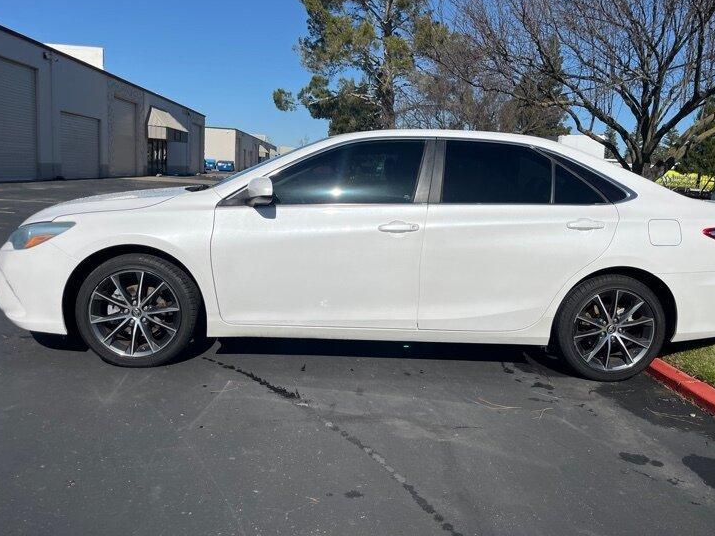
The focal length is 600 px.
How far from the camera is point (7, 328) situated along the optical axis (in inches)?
197

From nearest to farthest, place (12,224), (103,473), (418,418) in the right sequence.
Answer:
(103,473)
(418,418)
(12,224)

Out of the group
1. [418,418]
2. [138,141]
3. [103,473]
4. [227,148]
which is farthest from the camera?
[227,148]

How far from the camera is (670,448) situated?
334 centimetres

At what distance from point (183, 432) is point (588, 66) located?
784 cm

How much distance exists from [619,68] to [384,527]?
8.10 meters

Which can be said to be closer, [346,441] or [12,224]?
[346,441]

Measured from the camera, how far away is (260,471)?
2.94 m

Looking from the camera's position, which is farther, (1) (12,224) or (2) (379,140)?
(1) (12,224)

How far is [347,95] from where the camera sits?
30917 millimetres

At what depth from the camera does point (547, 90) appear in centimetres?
971

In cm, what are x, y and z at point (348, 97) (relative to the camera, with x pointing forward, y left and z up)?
(3103, 46, 885)

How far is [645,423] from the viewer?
143 inches

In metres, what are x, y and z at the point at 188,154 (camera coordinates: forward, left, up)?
(53.79, 15.06, 10.14)

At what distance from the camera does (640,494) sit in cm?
286

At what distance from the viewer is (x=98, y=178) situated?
35.1 m

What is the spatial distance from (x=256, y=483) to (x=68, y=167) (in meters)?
32.6

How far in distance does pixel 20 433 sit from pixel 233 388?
1.20 metres

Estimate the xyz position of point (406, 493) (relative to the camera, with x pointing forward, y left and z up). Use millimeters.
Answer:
(2789, -228, -1043)

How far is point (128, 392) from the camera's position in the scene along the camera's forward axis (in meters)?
3.79

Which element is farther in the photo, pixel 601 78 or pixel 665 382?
pixel 601 78

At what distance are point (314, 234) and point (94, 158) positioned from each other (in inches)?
1363

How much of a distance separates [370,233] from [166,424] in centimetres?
169
